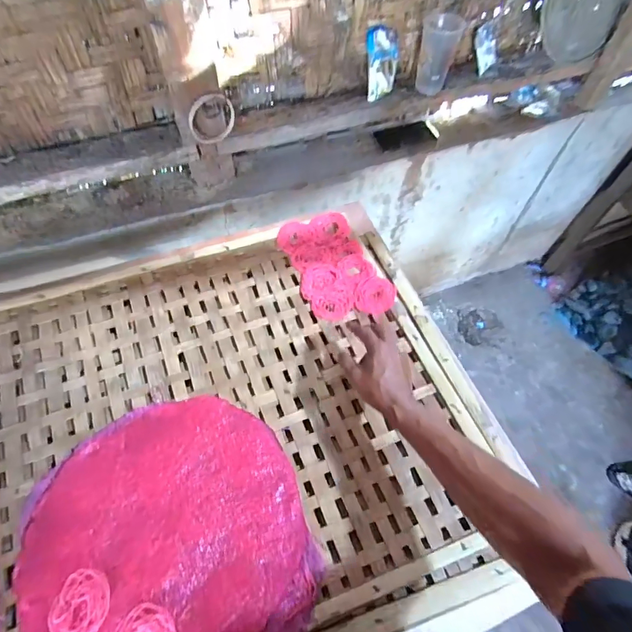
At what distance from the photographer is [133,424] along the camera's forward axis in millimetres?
613

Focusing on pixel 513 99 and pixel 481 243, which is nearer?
pixel 513 99

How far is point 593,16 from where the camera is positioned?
35.99 inches

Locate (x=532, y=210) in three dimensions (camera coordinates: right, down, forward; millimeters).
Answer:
(698, -341, 1366)

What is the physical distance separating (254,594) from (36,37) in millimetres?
835

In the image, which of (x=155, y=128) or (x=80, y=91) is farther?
(x=155, y=128)

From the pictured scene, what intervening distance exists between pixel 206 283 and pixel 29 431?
350 millimetres

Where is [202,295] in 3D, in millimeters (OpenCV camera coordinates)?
(-203, -37, 741)

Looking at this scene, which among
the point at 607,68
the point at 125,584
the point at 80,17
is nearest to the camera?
the point at 125,584

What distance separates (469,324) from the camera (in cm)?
161.6

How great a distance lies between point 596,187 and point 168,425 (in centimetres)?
149.0

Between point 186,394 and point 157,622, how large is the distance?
0.934ft

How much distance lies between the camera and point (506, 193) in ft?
4.015

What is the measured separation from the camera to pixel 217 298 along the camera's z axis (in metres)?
0.741

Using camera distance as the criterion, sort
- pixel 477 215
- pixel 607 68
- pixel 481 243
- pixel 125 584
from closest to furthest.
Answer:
pixel 125 584 < pixel 607 68 < pixel 477 215 < pixel 481 243

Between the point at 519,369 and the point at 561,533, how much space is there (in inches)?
47.36

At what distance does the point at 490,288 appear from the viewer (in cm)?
170.0

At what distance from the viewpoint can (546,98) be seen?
103.6 cm

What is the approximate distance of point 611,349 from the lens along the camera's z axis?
151.0 centimetres

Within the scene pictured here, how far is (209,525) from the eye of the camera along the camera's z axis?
21.91 inches

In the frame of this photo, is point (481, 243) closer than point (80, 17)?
No

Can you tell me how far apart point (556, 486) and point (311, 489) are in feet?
3.513

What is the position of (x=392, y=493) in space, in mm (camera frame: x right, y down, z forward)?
(107, 249, 601)
